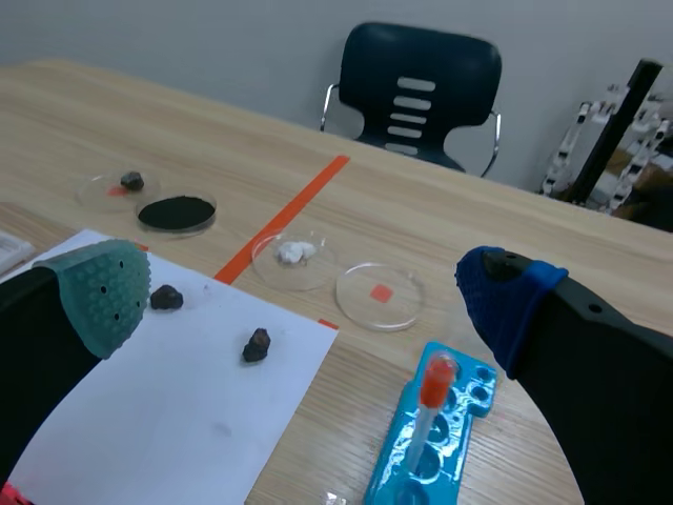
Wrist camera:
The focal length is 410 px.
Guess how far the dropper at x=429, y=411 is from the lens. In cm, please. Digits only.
18.3
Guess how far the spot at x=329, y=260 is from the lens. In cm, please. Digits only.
45.1
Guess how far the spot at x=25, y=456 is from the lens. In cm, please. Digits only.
26.3
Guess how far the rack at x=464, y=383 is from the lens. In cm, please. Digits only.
26.5
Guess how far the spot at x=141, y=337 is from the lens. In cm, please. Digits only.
34.4
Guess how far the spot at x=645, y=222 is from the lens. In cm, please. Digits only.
191.8
